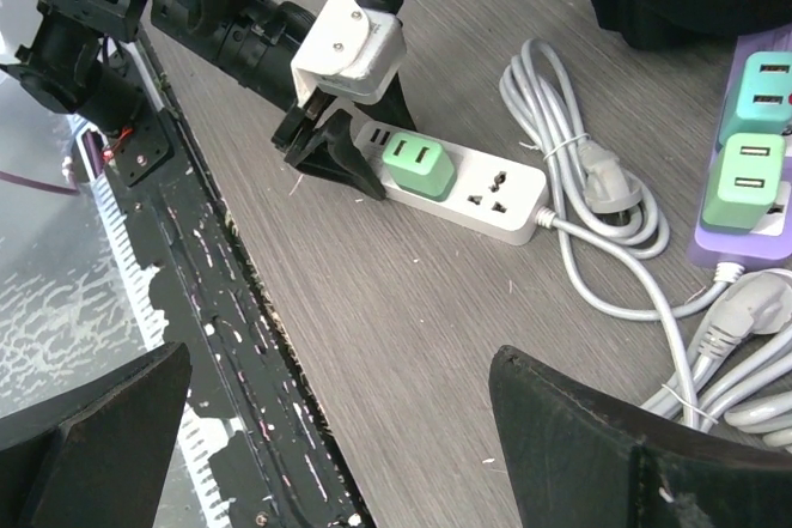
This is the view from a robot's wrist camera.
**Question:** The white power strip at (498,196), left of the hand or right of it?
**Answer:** right

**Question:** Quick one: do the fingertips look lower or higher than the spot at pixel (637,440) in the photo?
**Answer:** higher

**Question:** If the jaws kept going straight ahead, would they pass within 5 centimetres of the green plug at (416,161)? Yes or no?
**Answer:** no

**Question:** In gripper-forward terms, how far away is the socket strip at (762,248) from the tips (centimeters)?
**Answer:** 11.9

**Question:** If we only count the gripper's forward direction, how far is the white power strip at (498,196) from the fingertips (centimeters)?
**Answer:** 20.4

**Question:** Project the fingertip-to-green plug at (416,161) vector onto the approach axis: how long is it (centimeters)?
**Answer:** 21.0

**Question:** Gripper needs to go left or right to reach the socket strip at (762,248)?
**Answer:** right

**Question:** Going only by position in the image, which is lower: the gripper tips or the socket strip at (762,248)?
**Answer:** the gripper tips

